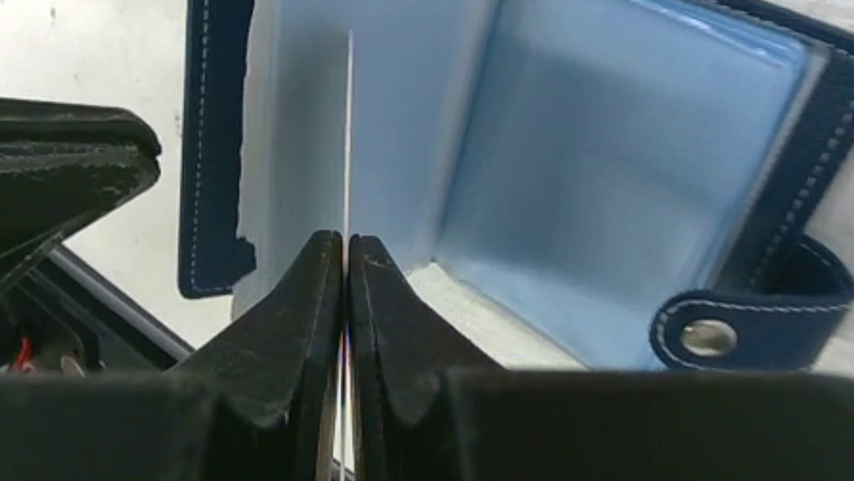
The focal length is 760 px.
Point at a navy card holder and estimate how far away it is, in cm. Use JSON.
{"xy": [596, 131], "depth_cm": 18.2}
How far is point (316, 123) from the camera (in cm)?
16.5
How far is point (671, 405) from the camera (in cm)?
3.3
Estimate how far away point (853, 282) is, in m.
0.15
